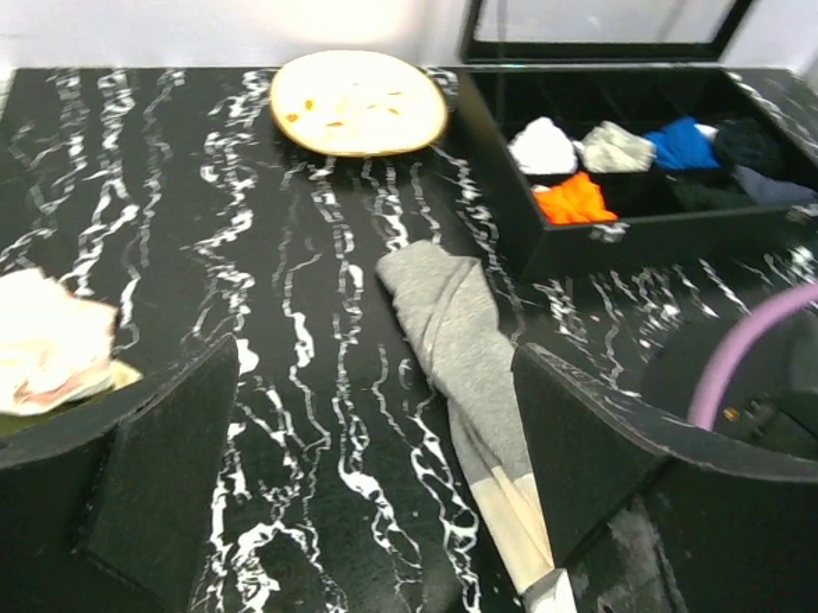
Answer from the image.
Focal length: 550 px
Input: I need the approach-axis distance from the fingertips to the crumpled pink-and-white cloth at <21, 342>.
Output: 116 millimeters
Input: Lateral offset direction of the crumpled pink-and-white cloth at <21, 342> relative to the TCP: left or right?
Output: Left
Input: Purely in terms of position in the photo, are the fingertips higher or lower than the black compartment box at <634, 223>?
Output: Lower
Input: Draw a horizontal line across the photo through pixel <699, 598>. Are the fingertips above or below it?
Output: Above
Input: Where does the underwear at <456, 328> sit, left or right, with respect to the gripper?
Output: Right
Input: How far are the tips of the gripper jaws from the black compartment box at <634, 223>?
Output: 407 millimeters
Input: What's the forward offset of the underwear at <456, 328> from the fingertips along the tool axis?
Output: 184 millimeters
